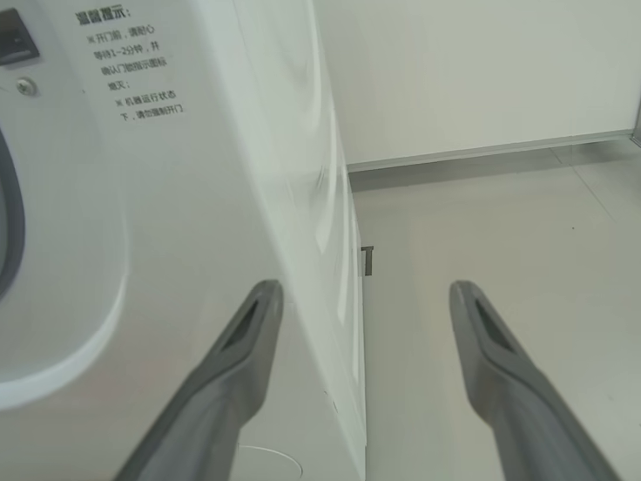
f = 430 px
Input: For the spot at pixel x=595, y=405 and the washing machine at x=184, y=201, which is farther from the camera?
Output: spot at pixel x=595, y=405
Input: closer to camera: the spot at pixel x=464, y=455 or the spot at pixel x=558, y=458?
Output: spot at pixel x=558, y=458
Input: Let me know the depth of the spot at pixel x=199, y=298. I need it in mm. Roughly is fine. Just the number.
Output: 242
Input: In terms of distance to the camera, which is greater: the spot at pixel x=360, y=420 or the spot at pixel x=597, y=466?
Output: spot at pixel x=360, y=420
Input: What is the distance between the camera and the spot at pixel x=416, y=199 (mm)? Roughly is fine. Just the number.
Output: 807
